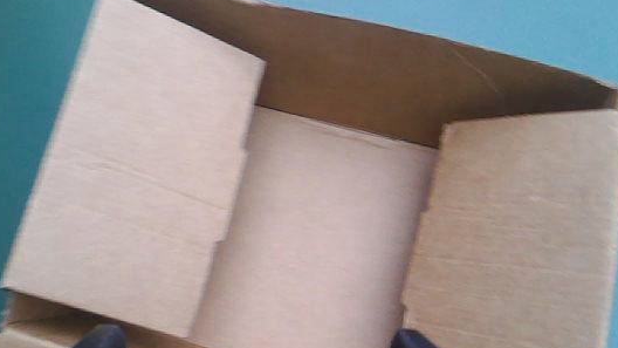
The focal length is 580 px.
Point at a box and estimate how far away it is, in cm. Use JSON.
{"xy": [179, 231], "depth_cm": 32.1}
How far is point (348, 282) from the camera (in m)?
0.388
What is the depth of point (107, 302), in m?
0.303
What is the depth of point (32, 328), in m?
0.305
